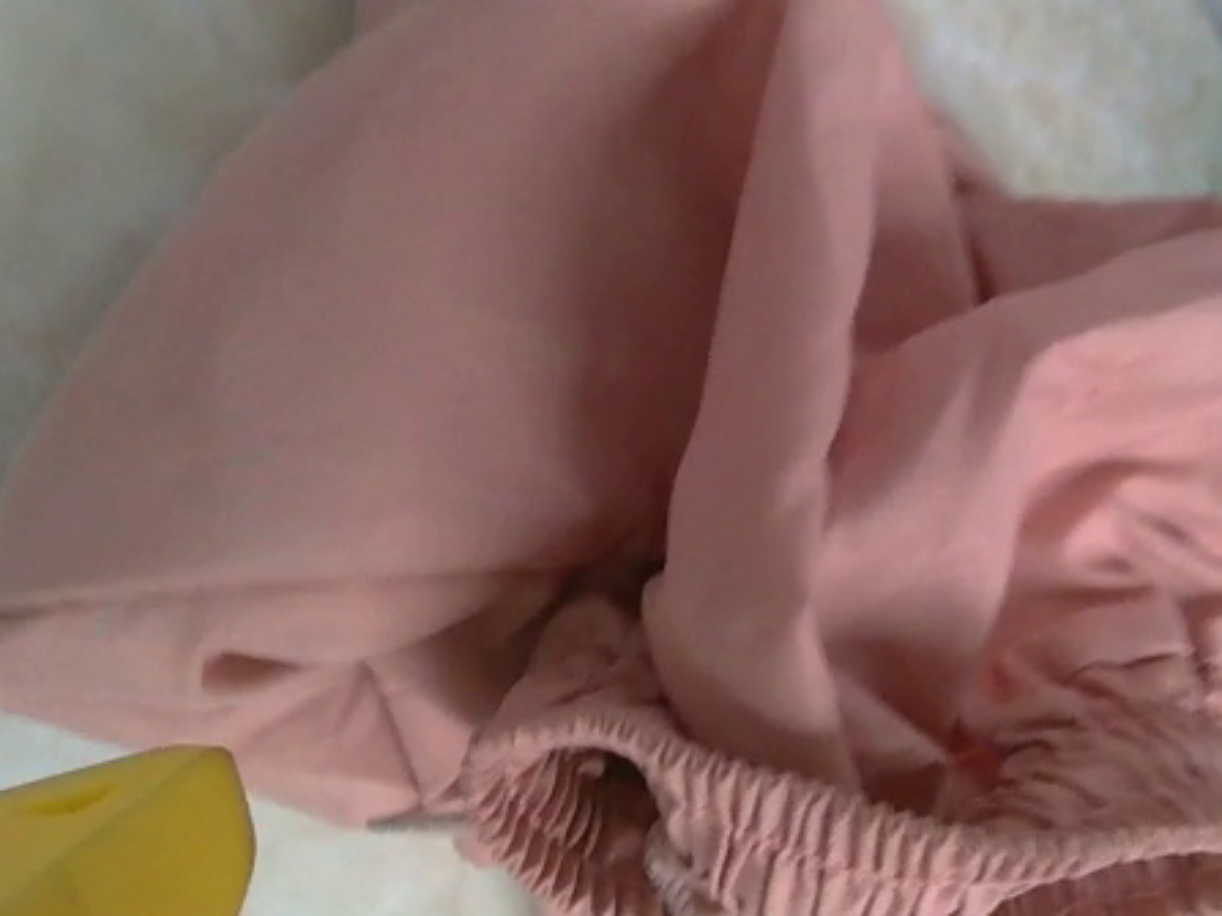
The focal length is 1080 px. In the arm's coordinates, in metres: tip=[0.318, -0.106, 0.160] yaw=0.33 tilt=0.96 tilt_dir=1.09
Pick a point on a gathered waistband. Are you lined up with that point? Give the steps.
Gathered waistband: pixel (780, 849)
Going straight down, the gripper lands at: (253, 700)
Gap right in the picture ≈ 0.049 m
Gap up in the picture ≈ -0.019 m
Picture right, in the arm's axes = (cos(yaw), sin(yaw)) = (cos(0.33), sin(0.33)) = (0.946, 0.324)
Picture up, in the arm's axes = (-sin(yaw), cos(yaw)) = (-0.324, 0.946)
Move = gap right * picture right + gap up * picture up = 0.049 * (0.946, 0.324) + (-0.019) * (-0.324, 0.946) = (0.053, -0.002) m
Goal = tip + move = (0.318, -0.106) + (0.053, -0.002) = (0.371, -0.108) m
Length of the move = sqrt(0.053^2 + (-0.002)^2) = 0.053 m
Lined up (within 0.02 m)? 0.053 >= 0.02, so no
